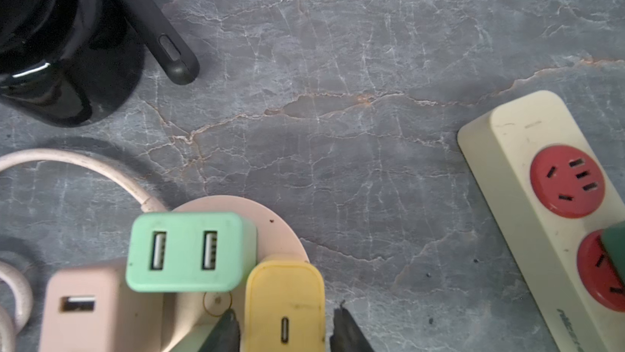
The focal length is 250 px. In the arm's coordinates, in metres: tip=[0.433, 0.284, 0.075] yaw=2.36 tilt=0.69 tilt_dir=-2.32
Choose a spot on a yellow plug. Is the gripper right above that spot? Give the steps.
Yellow plug: at (284, 338)
Going straight down, the gripper lands at: (284, 326)
Error right in the image ≈ 0.001 m
Error up in the image ≈ 0.001 m
Image right, in the arm's axes = (cos(yaw), sin(yaw)) = (cos(2.36), sin(2.36)) = (-0.710, 0.704)
Image up, in the arm's axes = (-sin(yaw), cos(yaw)) = (-0.704, -0.710)
Move = error right × image right + error up × image up = 0.001 × (-0.710, 0.704) + 0.001 × (-0.704, -0.710) = (-0.001, 0.000) m
Target = tip + move = (0.433, 0.284) + (-0.001, 0.000) = (0.432, 0.284) m
Length of the move = √((-0.001)² + 0.000²) = 0.001 m
Lined up (within 0.02 m)? 0.001 < 0.02, so yes
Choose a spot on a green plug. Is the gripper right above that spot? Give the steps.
Green plug: at (189, 250)
Going straight down, the gripper lands at: (284, 326)
Error right in the image ≈ -0.032 m
Error up in the image ≈ 0.026 m
Image right, in the arm's axes = (cos(yaw), sin(yaw)) = (cos(2.36), sin(2.36)) = (-0.710, 0.704)
Image up, in the arm's axes = (-sin(yaw), cos(yaw)) = (-0.704, -0.710)
Move = error right × image right + error up × image up = -0.032 × (-0.710, 0.704) + 0.026 × (-0.704, -0.710) = (0.004, -0.041) m
Target = tip + move = (0.433, 0.284) + (0.004, -0.041) = (0.437, 0.243) m
Length of the move = √(0.004² + (-0.041)²) = 0.041 m
Lined up (within 0.02 m)? 0.041 ≥ 0.02, so no
